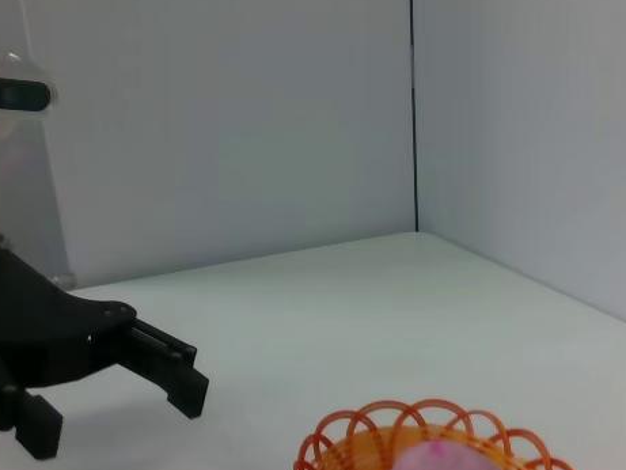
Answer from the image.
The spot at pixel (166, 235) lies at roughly 874 millimetres from the camera.
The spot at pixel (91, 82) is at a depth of 806 millimetres.
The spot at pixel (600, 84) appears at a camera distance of 644 millimetres.
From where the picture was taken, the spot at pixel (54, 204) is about 856 millimetres away.
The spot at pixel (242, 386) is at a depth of 604 millimetres.
